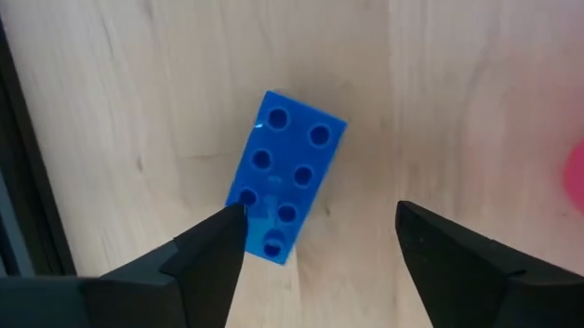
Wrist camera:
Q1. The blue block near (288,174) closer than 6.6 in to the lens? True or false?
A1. True.

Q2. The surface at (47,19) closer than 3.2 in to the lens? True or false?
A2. False.

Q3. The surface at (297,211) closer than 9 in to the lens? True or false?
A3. True.

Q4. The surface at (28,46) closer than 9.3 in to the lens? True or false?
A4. True.

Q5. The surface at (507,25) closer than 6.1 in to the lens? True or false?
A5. True.

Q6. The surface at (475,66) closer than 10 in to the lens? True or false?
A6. True.

